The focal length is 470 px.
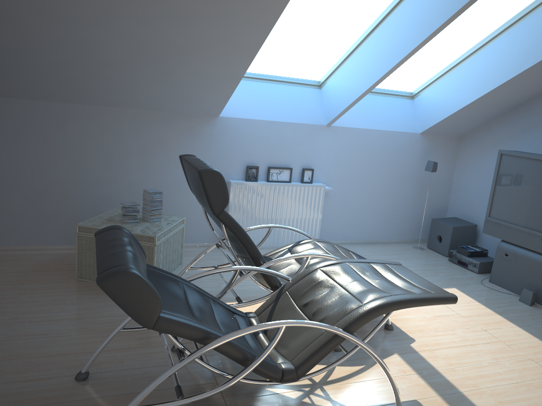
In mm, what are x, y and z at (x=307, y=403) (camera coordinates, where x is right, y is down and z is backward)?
(213, 1179, -2761)

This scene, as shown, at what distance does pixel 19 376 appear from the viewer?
2.74m

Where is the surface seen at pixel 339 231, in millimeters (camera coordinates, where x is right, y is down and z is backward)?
(878, 373, -6062)

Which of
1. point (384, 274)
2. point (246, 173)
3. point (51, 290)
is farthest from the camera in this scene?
point (246, 173)

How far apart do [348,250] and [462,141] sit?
309 cm

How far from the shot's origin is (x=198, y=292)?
9.07 ft

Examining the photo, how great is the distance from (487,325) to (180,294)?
112 inches

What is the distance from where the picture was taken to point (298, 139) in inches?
219

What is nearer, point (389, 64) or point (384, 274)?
point (384, 274)

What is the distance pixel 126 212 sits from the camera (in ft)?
13.8

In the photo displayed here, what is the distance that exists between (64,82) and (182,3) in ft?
5.13

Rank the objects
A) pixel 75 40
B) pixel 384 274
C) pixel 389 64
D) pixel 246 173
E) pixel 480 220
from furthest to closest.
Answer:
pixel 480 220
pixel 246 173
pixel 389 64
pixel 75 40
pixel 384 274

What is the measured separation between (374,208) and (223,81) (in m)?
2.79

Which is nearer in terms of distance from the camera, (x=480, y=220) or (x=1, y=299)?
(x=1, y=299)

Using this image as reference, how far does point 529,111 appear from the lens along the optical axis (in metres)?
5.42

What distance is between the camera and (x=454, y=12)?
369 centimetres

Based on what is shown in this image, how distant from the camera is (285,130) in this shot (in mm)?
5480

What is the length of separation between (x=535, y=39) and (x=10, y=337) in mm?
5202

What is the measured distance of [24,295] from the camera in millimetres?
3779

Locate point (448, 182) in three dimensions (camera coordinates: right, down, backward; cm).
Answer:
(245, -28, -651)

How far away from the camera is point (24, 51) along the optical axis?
3.71 metres

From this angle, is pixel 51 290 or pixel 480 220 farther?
pixel 480 220

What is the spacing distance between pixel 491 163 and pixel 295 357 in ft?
14.8
